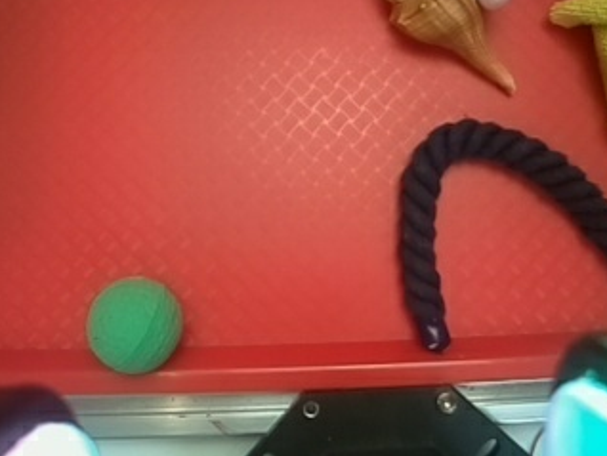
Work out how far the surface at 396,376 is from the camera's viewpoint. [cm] It's roughly 27.8 cm from the lens.
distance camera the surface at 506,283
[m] It's about 0.293 m away.
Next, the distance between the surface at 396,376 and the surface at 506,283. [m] About 0.069 m apart.
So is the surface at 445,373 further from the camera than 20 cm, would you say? yes
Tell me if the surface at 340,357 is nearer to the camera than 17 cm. no
